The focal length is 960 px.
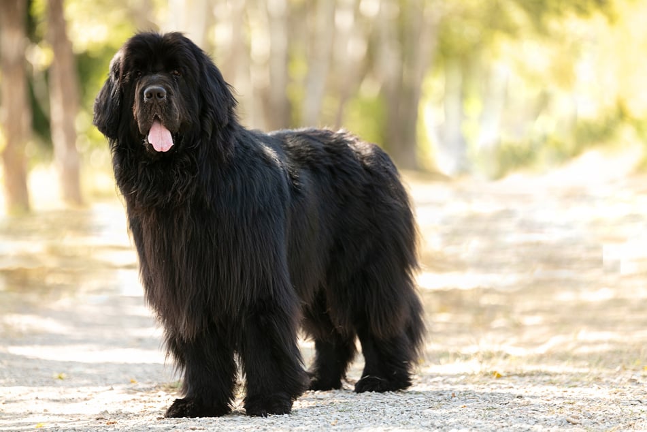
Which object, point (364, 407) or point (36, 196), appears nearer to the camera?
point (364, 407)

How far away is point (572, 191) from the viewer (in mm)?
27953

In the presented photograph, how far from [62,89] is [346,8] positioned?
39.5 ft

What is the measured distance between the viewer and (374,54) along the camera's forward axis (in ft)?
133

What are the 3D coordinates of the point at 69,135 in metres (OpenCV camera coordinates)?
(-5.76, -1.83, 21.73)

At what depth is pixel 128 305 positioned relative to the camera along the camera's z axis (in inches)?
510

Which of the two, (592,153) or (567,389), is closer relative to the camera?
(567,389)

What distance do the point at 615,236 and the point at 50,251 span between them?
35.5 feet

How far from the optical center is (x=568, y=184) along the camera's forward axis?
30.9 m

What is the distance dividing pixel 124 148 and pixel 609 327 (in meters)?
6.91

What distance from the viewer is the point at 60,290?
13680 mm

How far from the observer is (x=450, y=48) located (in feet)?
153

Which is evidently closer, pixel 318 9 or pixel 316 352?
pixel 316 352

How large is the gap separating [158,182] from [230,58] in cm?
1418

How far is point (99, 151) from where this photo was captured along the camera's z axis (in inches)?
1308

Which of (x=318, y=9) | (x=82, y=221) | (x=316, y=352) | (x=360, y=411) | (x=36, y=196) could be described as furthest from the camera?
(x=318, y=9)

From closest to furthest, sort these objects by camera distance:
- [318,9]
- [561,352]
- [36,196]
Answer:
1. [561,352]
2. [36,196]
3. [318,9]

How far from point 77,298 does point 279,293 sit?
8.05 metres

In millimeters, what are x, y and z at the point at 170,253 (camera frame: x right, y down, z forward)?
(-932, 226, 5848)

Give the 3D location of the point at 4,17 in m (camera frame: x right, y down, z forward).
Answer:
(-6.27, -3.90, 18.86)

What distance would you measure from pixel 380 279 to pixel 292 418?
1530 mm

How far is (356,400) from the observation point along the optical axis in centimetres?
630

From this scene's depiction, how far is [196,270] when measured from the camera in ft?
19.0
